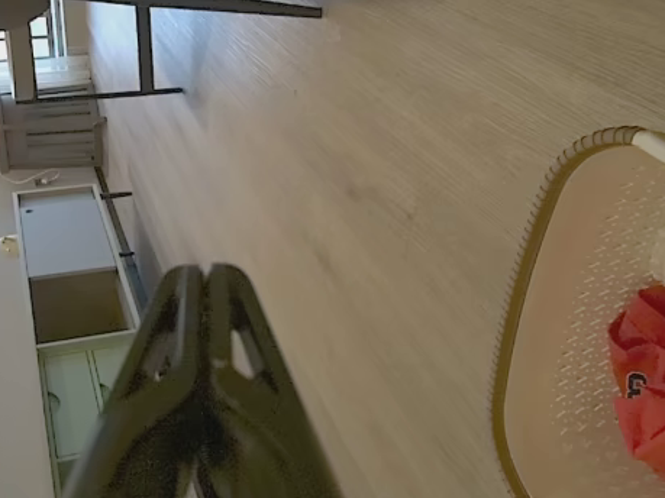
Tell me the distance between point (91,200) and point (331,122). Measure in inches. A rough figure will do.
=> About 76 inches.
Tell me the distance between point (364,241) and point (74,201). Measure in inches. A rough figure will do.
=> About 79 inches.
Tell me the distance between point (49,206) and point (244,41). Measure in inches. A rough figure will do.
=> About 64 inches.
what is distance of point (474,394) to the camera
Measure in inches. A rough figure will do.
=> About 35 inches.
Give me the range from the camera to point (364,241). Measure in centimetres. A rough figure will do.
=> About 110 centimetres.
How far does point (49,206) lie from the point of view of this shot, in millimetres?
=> About 2736 millimetres.
